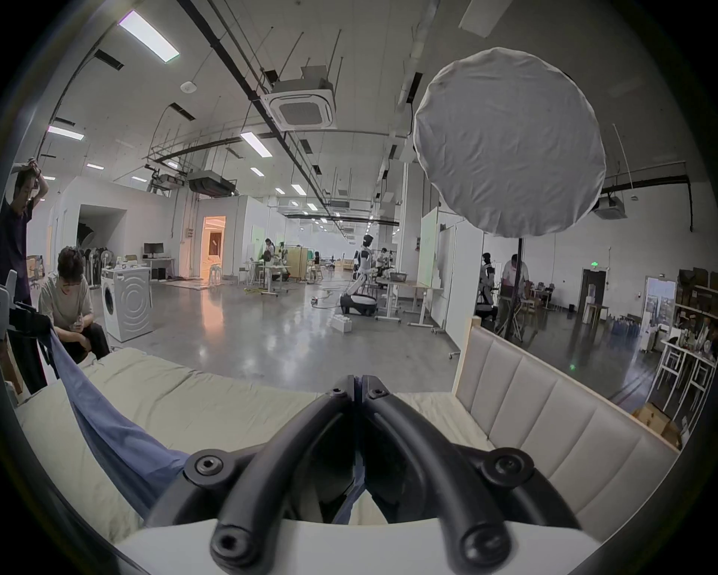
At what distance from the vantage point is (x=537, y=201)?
2.002 ft

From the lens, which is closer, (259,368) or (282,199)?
(259,368)

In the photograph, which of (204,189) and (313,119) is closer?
(313,119)

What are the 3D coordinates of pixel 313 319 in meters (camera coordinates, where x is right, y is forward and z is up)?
(-0.796, 3.586, -0.539)

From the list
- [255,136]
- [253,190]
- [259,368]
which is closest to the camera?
[259,368]

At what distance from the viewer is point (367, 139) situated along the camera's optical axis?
17.055 ft

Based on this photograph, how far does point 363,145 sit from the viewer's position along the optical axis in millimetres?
5513

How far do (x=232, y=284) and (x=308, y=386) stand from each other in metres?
5.364

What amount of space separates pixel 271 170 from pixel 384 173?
387.2 centimetres

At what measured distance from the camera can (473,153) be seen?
66.0cm

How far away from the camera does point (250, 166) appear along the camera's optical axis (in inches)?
238.89

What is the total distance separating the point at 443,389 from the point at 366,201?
6.309m

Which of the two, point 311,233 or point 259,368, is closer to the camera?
point 259,368

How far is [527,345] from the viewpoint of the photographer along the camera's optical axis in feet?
9.889

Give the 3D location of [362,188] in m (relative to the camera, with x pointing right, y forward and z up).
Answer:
(0.098, 6.759, 3.379)

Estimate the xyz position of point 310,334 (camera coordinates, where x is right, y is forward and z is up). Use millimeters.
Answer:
(-680, 2869, -655)

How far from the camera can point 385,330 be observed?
3291mm

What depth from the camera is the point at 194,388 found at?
0.681 meters

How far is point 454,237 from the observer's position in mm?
3091

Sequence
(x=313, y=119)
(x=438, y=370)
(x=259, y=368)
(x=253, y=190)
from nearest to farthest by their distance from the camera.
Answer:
(x=259, y=368), (x=438, y=370), (x=313, y=119), (x=253, y=190)

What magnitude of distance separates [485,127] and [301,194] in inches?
274.83

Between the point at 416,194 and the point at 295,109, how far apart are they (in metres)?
4.029

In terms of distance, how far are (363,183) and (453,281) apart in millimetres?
5242
